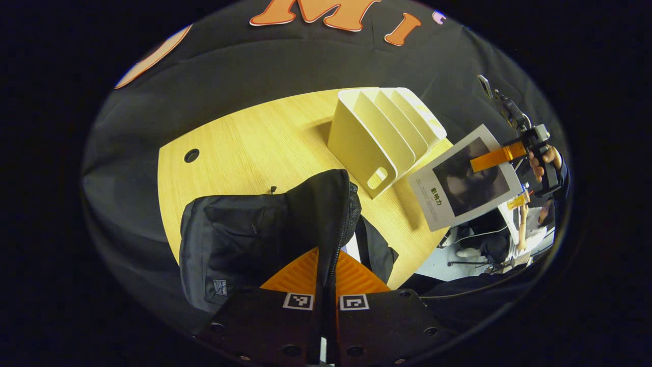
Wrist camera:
For the schoolbag at <244, 229> and pixel <185, 173>, which is farther from the camera?
(A) pixel <185, 173>
(B) the schoolbag at <244, 229>
A
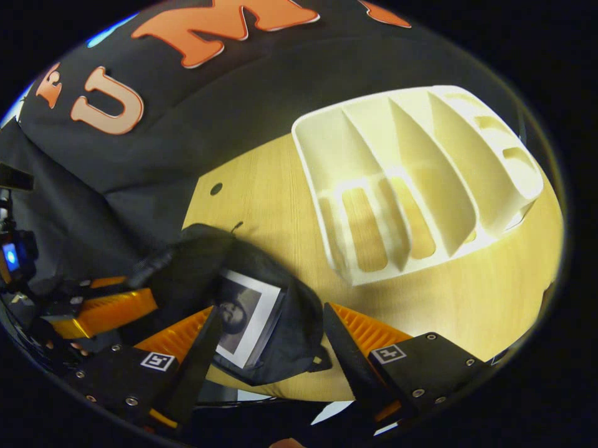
For the book at <245, 318> and pixel <273, 214>, which is farther from the camera?
(A) pixel <273, 214>
(B) the book at <245, 318>
A
